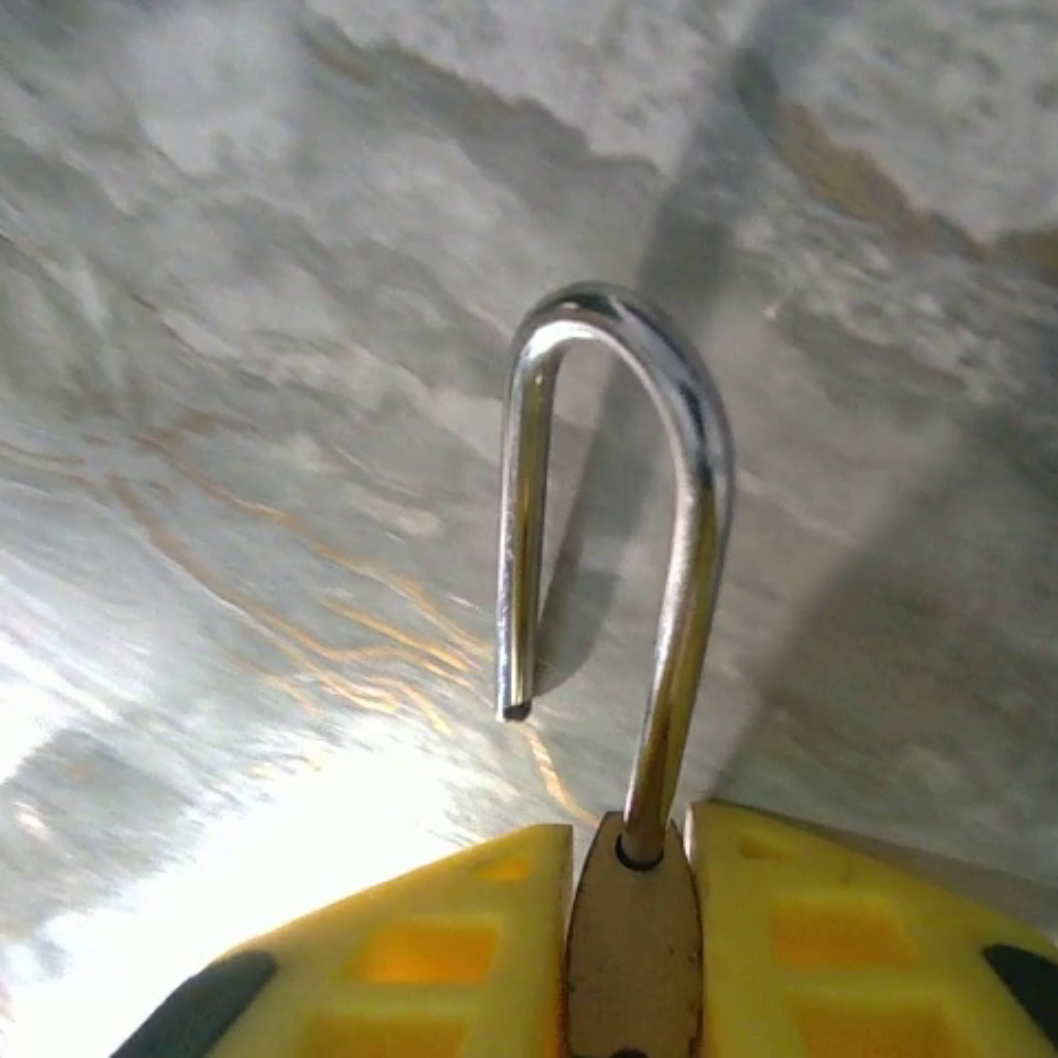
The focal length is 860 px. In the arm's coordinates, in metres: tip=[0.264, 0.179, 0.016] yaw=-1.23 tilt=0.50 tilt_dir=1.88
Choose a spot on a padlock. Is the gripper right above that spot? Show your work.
Padlock: pixel (631, 937)
Where the gripper would land: (650, 826)
Offset right in the picture ≈ 0.007 m (measured in the arm's xy plane; from this camera angle, the point appears left of the landing spot)
Offset up in the picture ≈ 0.006 m (measured in the arm's xy plane; from this camera angle, the point appears below the landing spot)
Picture right, in the arm's axes = (cos(yaw), sin(yaw)) = (cos(-1.23), sin(-1.23)) = (0.334, -0.942)
Picture up, in the arm's axes = (-sin(yaw), cos(yaw)) = (0.942, 0.334)
Move = offset right · picture right + offset up · picture up = 0.007 · (0.334, -0.942) + 0.006 · (0.942, 0.334) = (0.008, -0.005) m
Goal = tip + move = (0.264, 0.179) + (0.008, -0.005) = (0.272, 0.174) m
Length of the move = √(0.008² + (-0.005)²) = 0.009 m
Lined up (within 0.02 m)? 0.009 < 0.02, so yes
